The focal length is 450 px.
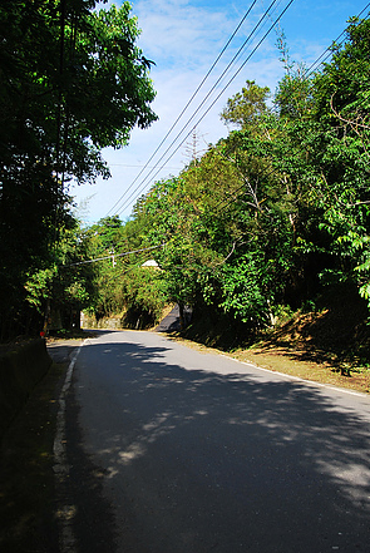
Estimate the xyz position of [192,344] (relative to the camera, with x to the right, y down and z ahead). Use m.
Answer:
(0.42, 3.75, 25.27)

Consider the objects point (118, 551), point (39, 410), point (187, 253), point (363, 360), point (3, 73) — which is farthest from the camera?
point (187, 253)

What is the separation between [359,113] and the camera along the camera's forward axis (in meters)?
10.2

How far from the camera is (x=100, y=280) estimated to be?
157ft

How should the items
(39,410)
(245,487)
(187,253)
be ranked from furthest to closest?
(187,253) > (39,410) > (245,487)

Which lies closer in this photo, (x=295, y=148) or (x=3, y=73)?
(x=3, y=73)

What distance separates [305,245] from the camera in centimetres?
1468

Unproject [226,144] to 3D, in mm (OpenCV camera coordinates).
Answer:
(1828, -5818, 19716)

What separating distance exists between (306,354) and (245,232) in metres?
5.14

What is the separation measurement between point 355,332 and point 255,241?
5.39 metres

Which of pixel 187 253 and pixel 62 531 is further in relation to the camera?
pixel 187 253

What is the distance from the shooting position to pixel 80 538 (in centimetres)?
361

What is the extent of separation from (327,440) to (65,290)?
3031 centimetres

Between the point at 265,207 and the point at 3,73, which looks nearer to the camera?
the point at 3,73

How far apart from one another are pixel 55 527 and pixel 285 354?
11.9 meters

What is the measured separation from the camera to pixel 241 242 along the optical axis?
683 inches

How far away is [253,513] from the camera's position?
12.6ft

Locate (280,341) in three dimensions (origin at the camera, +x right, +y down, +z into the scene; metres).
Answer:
(3.54, 2.41, 16.92)

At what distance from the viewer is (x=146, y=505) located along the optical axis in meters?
4.10

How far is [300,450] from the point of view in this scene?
208 inches

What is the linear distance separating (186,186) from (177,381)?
69.3 feet

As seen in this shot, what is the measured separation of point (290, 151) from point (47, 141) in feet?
23.6

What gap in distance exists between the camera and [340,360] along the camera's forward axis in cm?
1209
